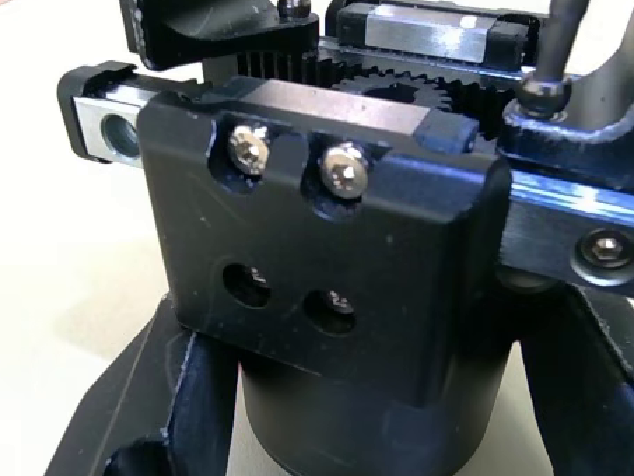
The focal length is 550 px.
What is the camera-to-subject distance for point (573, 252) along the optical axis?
56mm

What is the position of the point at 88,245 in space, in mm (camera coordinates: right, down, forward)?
(-58, 2, 142)

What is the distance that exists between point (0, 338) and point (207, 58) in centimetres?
8.2

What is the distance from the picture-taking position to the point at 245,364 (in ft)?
0.267

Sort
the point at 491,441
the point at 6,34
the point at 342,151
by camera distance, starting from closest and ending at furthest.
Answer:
the point at 342,151 < the point at 491,441 < the point at 6,34

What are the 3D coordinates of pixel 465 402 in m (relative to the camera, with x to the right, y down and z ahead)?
(0.021, 0.023, 0.076)

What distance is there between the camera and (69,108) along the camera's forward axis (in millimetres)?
69

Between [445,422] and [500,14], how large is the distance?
0.058 m

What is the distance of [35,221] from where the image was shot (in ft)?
0.492

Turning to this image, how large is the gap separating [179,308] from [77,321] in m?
0.064

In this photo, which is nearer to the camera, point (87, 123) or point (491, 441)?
point (87, 123)

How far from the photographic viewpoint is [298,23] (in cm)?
7.7

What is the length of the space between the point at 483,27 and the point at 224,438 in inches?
2.65

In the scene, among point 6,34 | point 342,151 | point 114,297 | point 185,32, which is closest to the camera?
point 342,151

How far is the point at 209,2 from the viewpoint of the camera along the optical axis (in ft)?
0.245

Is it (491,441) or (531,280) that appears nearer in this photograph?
(531,280)

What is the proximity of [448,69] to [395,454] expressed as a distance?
5.5cm

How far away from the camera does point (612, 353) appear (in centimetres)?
6.3

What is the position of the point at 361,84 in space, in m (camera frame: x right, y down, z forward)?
(0.006, -0.021, 0.074)

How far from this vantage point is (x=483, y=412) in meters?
0.084

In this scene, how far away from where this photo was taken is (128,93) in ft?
0.221

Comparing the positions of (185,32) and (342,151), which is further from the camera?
(185,32)
